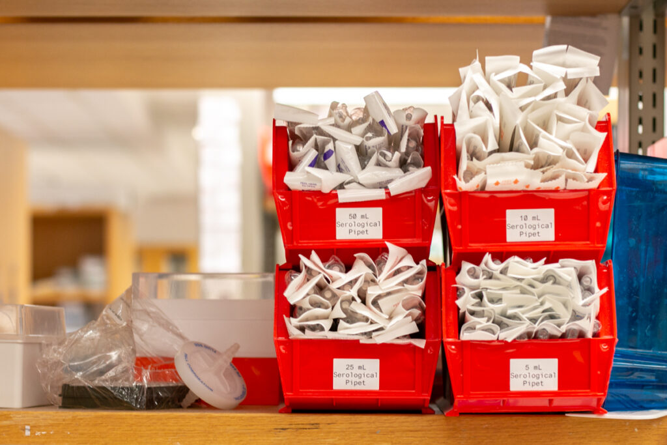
Input: What distance is there between the plastic wrapping @ [116, 361] and the black plastic item @ [123, 396] (millimetres)?
Output: 50 mm
